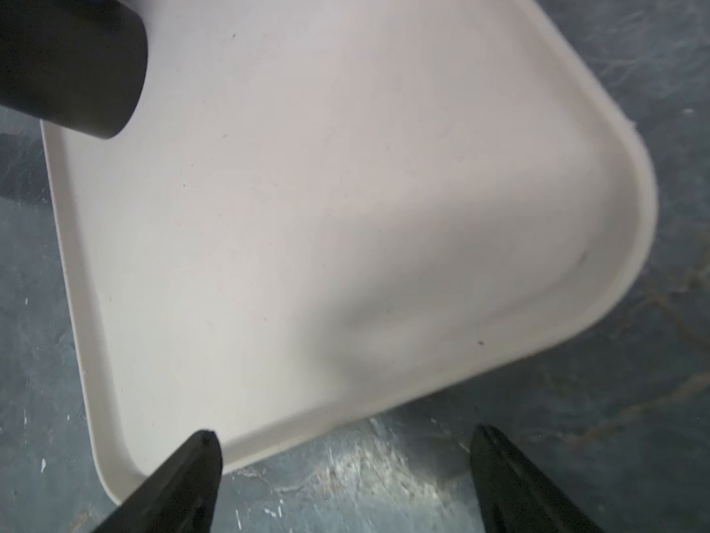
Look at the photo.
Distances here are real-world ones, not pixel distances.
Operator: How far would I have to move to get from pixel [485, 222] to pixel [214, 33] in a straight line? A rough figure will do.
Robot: The Euclidean distance from pixel [485, 222] to pixel [214, 33] measures 163 mm.
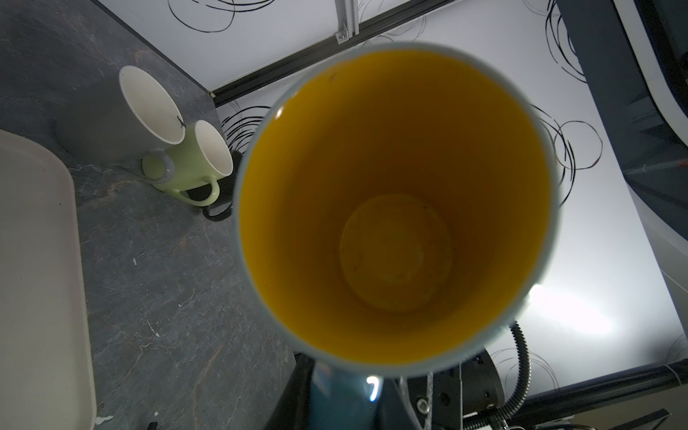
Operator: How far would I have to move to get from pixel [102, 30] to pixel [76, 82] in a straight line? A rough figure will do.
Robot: The Euclidean distance from pixel [102, 30] to pixel [76, 82] measures 133 mm.
